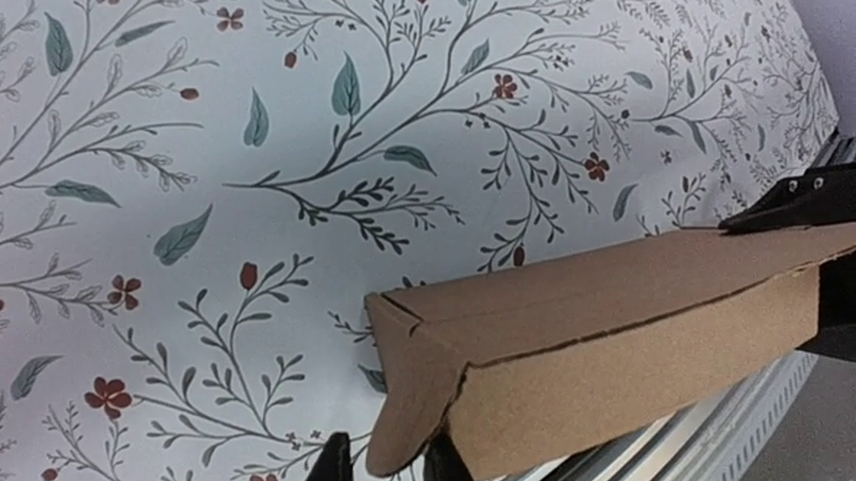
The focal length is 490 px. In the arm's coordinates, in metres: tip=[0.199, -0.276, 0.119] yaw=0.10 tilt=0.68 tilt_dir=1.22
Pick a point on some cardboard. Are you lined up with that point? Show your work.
Cardboard: at (606, 366)
Spot straight below the gripper: (299, 365)
Error right in the image ≈ 0.074 m
Error up in the image ≈ 0.010 m
Image right, in the arm's axes = (cos(yaw), sin(yaw)) = (cos(0.10), sin(0.10)) = (0.995, 0.100)
Image up, in the arm's axes = (-sin(yaw), cos(yaw)) = (-0.100, 0.995)
Move = error right × image right + error up × image up = 0.074 × (0.995, 0.100) + 0.010 × (-0.100, 0.995) = (0.073, 0.017) m
Goal = tip + move = (0.199, -0.276) + (0.073, 0.017) = (0.272, -0.259) m
Length of the move = √(0.073² + 0.017²) = 0.075 m
Lined up (within 0.02 m)? 0.075 ≥ 0.02, so no
